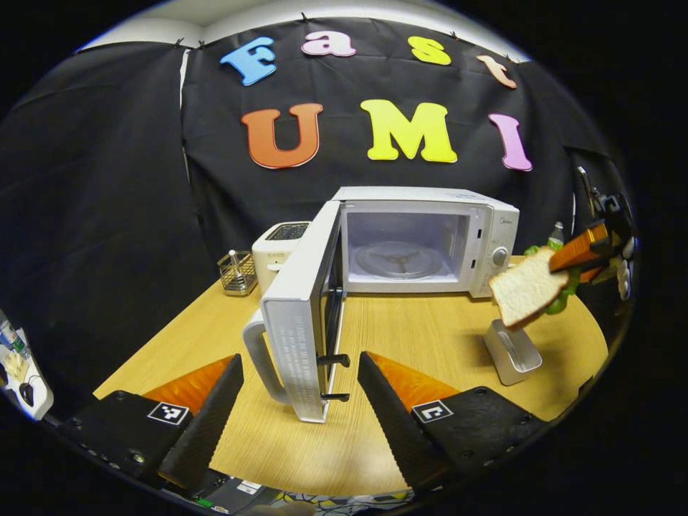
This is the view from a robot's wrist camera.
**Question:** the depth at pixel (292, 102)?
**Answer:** Looks like 0.622 m.

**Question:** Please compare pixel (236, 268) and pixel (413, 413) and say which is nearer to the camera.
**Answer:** Closer: pixel (413, 413)

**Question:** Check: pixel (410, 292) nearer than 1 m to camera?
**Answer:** Yes

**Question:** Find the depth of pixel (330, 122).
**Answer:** It's about 0.660 m away.

